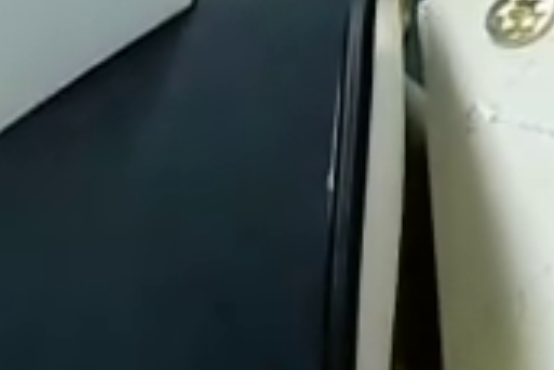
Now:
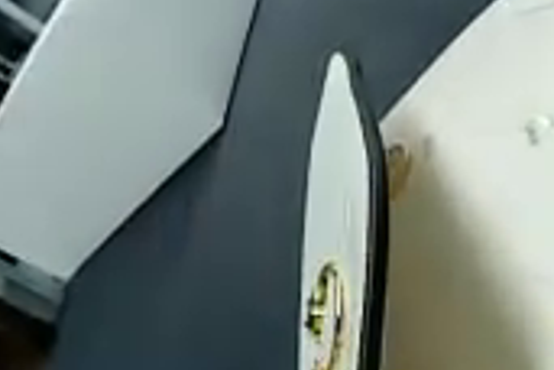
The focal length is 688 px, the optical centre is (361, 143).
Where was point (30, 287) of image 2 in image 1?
out of view
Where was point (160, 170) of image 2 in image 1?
[100, 45]
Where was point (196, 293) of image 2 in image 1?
[148, 190]
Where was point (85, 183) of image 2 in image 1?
[10, 48]
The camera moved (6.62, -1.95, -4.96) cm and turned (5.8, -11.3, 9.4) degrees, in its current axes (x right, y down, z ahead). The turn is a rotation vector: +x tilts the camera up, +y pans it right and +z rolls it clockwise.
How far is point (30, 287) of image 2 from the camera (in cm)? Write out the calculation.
In image 1: out of view, so can't triangulate
Depth by eye ≈ 340.0 cm
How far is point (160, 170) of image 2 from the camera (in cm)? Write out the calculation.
In image 1: (100, 45)
Lens distortion: too large to triangulate
Depth by eye ≈ 53.9 cm
